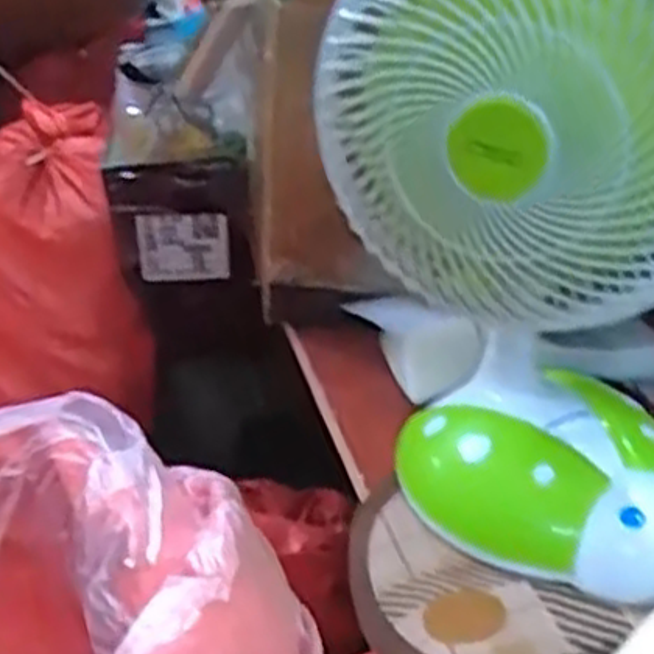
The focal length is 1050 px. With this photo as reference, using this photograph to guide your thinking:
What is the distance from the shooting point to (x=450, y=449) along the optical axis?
63.6cm

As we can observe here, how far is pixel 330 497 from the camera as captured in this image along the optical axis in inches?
37.08

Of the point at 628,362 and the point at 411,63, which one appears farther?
the point at 628,362

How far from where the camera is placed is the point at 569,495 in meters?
0.611

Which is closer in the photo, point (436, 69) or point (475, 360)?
point (436, 69)

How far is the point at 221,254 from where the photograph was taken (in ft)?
2.813

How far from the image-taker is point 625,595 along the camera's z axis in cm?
57.1

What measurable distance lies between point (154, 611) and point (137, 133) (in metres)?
0.450

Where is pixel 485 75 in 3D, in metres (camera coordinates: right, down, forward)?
(0.070, -0.112, 0.474)

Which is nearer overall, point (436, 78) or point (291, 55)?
point (436, 78)

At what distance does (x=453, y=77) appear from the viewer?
479mm

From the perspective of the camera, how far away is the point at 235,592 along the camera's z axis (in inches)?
19.42

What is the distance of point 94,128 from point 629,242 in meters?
0.669

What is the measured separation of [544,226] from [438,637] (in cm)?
22.1

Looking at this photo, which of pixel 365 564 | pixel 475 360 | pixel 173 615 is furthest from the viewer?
pixel 475 360

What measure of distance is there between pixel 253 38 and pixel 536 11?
0.340 meters

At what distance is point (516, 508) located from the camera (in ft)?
2.039

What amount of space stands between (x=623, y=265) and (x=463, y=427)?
159mm

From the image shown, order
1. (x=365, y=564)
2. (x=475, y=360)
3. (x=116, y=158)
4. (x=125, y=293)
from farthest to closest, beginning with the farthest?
1. (x=125, y=293)
2. (x=116, y=158)
3. (x=475, y=360)
4. (x=365, y=564)

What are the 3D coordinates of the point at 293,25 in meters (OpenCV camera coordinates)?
(-0.022, -0.195, 0.683)

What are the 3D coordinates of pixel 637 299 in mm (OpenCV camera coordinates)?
(155, -14, 535)

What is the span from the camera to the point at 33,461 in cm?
54.2

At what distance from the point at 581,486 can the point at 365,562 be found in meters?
0.131
